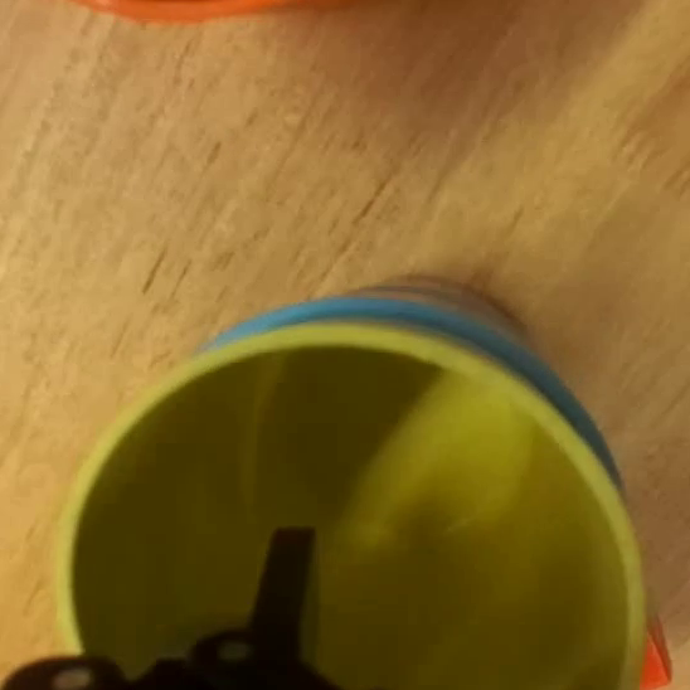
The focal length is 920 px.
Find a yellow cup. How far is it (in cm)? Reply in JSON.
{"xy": [353, 429], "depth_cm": 21.2}
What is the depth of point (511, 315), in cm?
20.9
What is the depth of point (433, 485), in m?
0.215
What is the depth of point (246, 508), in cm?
18.6
